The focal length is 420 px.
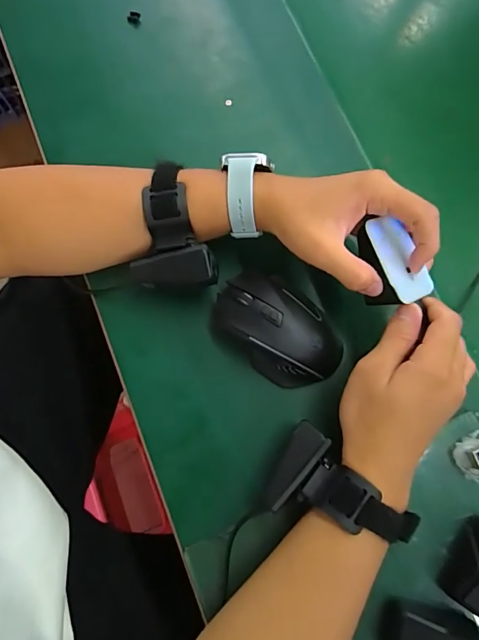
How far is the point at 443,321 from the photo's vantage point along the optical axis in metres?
0.300

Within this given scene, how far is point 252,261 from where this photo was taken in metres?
0.391

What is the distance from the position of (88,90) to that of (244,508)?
1.423ft

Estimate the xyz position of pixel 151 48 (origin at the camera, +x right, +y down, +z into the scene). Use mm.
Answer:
(-92, -286, 449)

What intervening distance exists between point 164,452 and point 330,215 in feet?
0.779

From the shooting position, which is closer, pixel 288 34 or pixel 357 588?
pixel 357 588

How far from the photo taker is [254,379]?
1.213 ft

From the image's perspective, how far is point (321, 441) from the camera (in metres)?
0.318

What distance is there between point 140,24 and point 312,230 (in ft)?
1.097

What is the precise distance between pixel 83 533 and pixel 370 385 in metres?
0.432

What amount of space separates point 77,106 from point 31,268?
193mm

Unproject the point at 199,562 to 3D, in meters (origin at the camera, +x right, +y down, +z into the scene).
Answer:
(-0.031, 0.193, 0.332)

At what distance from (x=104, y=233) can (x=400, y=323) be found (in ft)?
0.803

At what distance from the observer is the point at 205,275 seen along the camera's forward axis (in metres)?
0.340

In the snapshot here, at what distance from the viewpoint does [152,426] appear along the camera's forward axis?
14.41 inches

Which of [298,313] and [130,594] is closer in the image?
[298,313]

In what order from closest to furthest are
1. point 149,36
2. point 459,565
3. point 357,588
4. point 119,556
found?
point 357,588 → point 459,565 → point 149,36 → point 119,556

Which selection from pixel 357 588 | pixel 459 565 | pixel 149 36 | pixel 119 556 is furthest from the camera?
pixel 119 556

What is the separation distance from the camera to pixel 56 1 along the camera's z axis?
46.3 cm

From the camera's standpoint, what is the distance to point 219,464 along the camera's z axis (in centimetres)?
35.6

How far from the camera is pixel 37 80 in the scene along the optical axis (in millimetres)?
445

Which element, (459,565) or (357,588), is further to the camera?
(459,565)

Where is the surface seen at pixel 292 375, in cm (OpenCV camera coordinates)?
(4.6, 4.8, 35.8)
